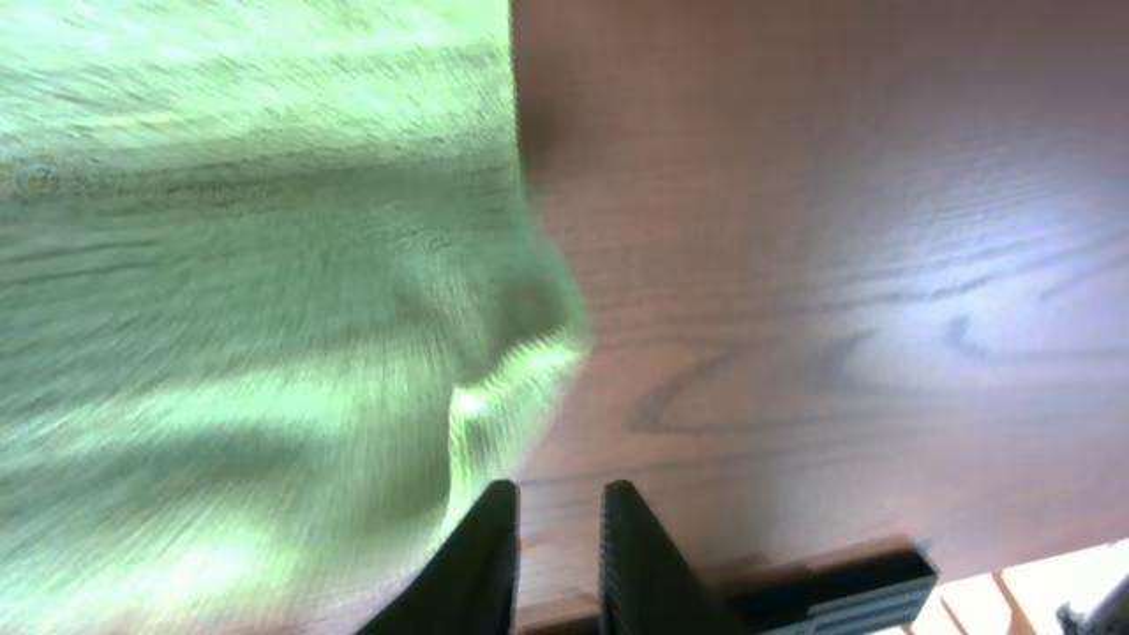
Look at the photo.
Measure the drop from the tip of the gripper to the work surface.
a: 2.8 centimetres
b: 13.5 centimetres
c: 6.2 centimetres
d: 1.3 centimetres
b
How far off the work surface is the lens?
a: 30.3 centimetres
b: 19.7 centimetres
b
